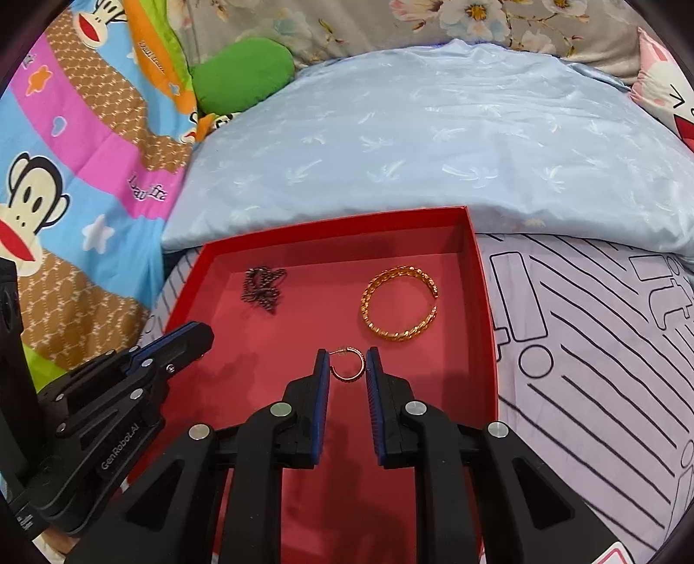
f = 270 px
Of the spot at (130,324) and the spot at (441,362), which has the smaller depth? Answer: the spot at (441,362)
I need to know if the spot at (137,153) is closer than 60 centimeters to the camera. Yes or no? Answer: yes
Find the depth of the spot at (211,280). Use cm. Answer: around 25 centimeters
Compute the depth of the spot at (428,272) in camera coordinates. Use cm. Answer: around 20 centimeters
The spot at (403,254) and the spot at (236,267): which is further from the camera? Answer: the spot at (236,267)
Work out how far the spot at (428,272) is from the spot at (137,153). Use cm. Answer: around 55 centimeters
